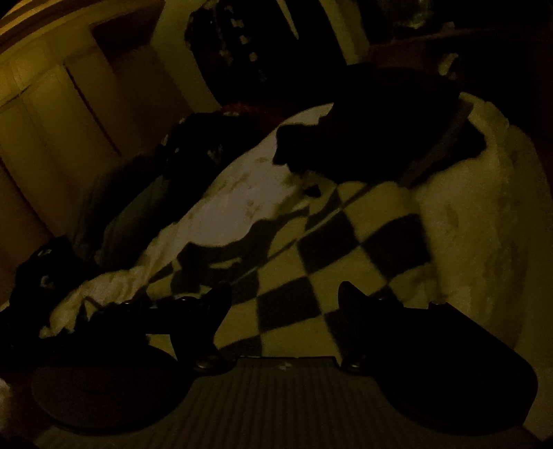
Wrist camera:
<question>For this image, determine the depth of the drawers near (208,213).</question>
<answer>Drawers not found</answer>
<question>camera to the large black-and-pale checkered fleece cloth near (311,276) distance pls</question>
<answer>About 20.1 cm</answer>
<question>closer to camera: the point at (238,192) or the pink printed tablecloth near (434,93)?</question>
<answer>Pink printed tablecloth not found</answer>
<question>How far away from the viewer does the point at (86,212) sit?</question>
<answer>About 50.7 cm</answer>
